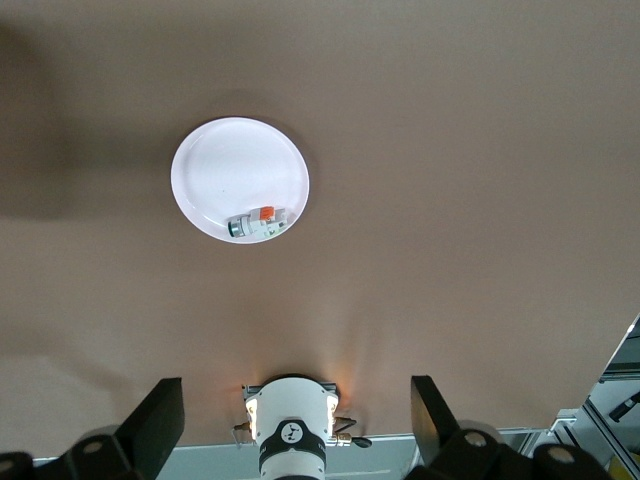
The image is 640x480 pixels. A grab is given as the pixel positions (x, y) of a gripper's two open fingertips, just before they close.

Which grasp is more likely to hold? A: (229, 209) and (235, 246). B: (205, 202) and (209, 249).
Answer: A

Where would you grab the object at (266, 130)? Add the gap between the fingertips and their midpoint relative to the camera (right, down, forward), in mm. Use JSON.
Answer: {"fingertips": [[246, 203], [253, 246]], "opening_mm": 71, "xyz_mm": [-105, -23, 564]}

